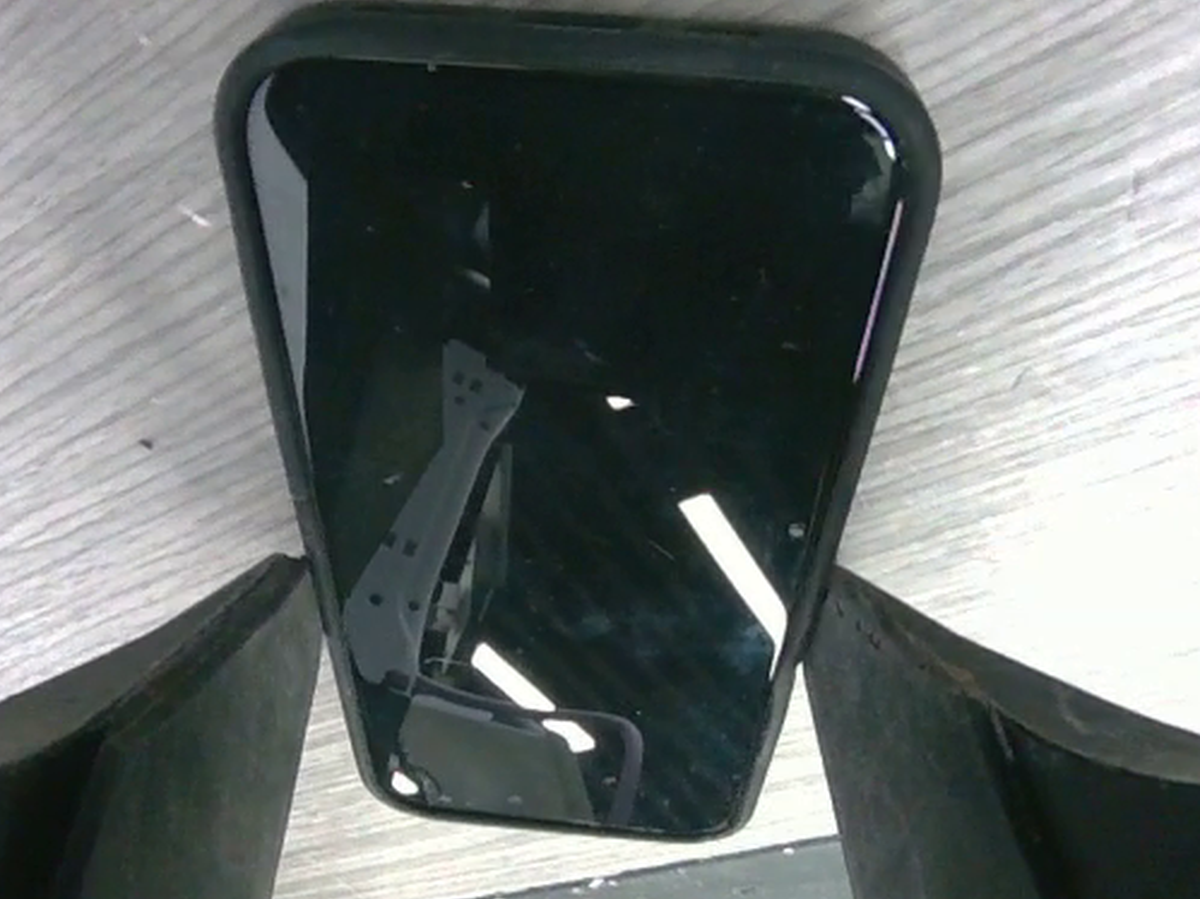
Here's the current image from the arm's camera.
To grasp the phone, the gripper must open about 7.5 cm.
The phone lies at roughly 10.3 cm from the camera.
